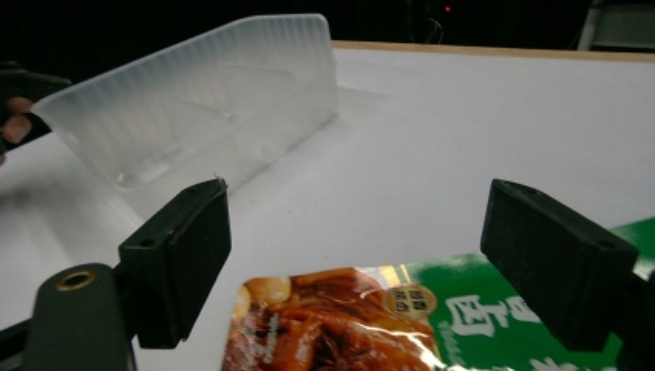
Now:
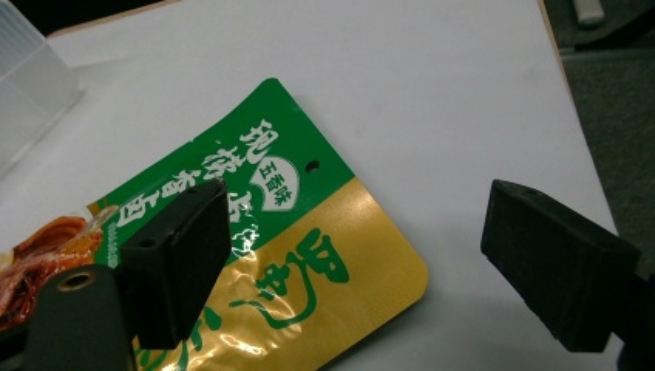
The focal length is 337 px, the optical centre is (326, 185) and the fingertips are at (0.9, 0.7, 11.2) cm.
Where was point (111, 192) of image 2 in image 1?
[412, 264]
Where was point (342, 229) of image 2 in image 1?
out of view
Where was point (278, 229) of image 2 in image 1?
out of view
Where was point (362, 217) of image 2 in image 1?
out of view
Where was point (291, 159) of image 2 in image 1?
out of view
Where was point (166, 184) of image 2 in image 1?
[512, 298]
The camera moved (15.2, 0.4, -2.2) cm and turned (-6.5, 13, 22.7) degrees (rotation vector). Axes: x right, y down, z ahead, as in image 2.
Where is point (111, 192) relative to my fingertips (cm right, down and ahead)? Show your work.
Match in image 1: (412, 264)
Lens distortion: small
Without the rotation = (412, 264) rotated by (6.5, -13, -22.7) degrees = (350, 201)
Parallax in x = 350 - 111 = 239 px
Pixels from centre = 350 - 326 = 24 px
Depth = (focal length × move right - pixels from centre × move ahead) / parallax = (337 × 15.2 - 24 × (-2.2)) / 239 = (5122.4 - (-52.8)) / 239 = 5175.2 / 239 = 21.7 cm
Right of the camera = (x - centre x) × depth / focal length = (111 - 326) × 21.7 / 337 = -13.8 cm
Down from the camera = (y - centre y) × depth / focal length = (192 - 185) × 21.7 / 337 = 0.5 cm
Offset = (right, down, depth) - fingertips = (-13.8, 0.5, 21.7) - (0.9, 0.7, 11.2) = (-14.7, -0.2, 10.5) cm
Between the fingers? no
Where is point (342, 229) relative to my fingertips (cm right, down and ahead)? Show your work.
Match in image 1: out of view, so can't triangulate
Depth by eye ≈ 14.4 cm
Right of the camera = (x - centre x) × depth / focal length = (342 - 326) × 14.4 / 337 = 0.7 cm
Down from the camera = (y - centre y) × depth / focal length = (229 - 185) × 14.4 / 337 = 1.9 cm
Offset = (right, down, depth) - fingertips = (0.7, 1.9, 14.4) - (0.9, 0.7, 11.2) = (-0.2, 1.2, 3.2) cm
Between the fingers? no
